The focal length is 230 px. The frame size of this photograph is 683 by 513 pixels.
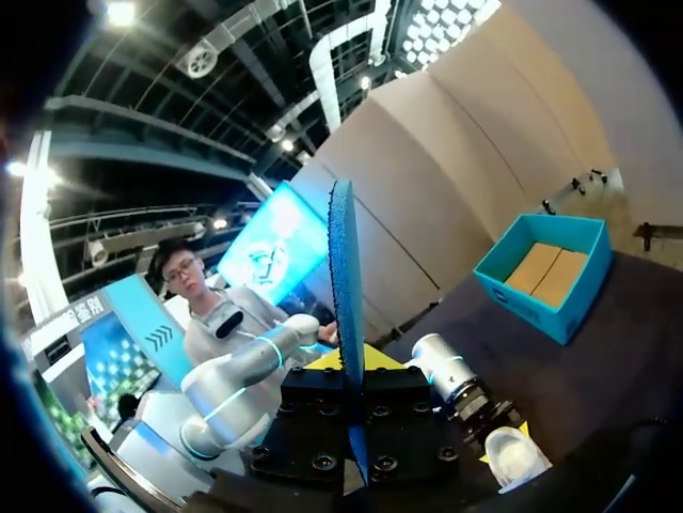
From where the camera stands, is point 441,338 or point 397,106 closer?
point 441,338

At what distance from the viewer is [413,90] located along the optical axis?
1.385m

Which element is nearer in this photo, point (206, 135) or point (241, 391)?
point (241, 391)

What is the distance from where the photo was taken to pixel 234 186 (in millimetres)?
5937

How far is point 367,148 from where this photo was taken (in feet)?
5.161

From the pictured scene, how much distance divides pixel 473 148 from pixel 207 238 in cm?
700.9

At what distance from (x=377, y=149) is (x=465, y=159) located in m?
0.715

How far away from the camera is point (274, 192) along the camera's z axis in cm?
155.4

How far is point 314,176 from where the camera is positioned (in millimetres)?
1813

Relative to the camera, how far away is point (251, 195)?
6.176m

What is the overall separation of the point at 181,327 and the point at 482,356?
2.748 meters

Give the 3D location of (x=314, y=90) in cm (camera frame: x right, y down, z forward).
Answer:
(-111.6, -456.6, 460.0)

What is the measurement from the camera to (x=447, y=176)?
1479mm

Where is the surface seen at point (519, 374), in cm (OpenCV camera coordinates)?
(40.0, 27.4, 39.5)

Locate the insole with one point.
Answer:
[344,311]

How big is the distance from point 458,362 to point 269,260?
1.589 metres

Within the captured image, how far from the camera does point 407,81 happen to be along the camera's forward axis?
137.0cm

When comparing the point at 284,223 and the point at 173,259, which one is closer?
the point at 173,259
